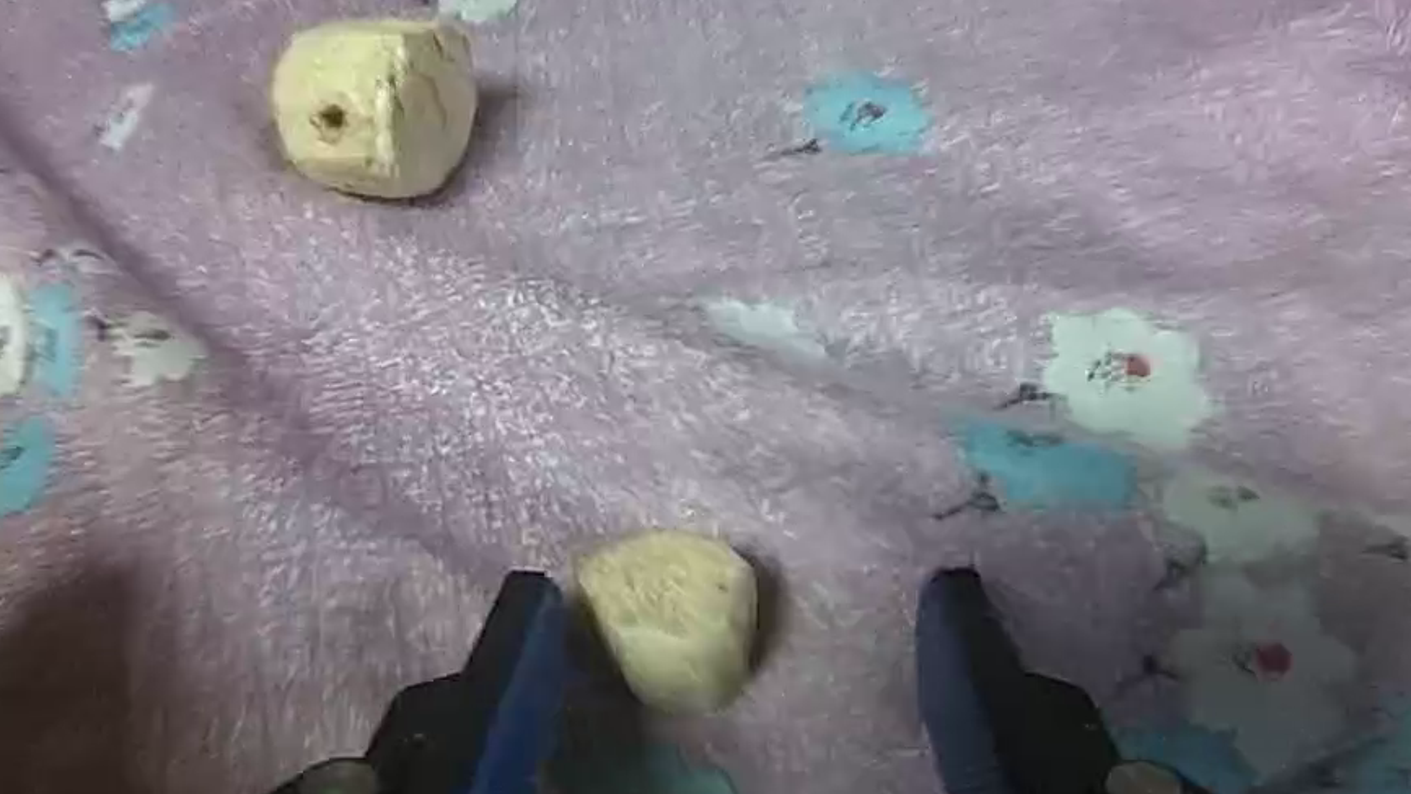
[request] Which is the smaller object in reality, the small pale fruit chunk @ (675, 620) or the larger pale chunk @ (373, 105)?
A. the larger pale chunk
B. the small pale fruit chunk
[reply] B. the small pale fruit chunk
[request] With respect to the picture, does the small pale fruit chunk @ (675, 620) head down or up to reach the larger pale chunk @ (373, 105)?
A. up
B. down
[reply] A. up
[request] Which way along the image's horizontal axis does the larger pale chunk @ (373, 105) need to go to meet the small pale fruit chunk @ (675, 620)? Pick left or right.
A. right
B. left
[reply] A. right
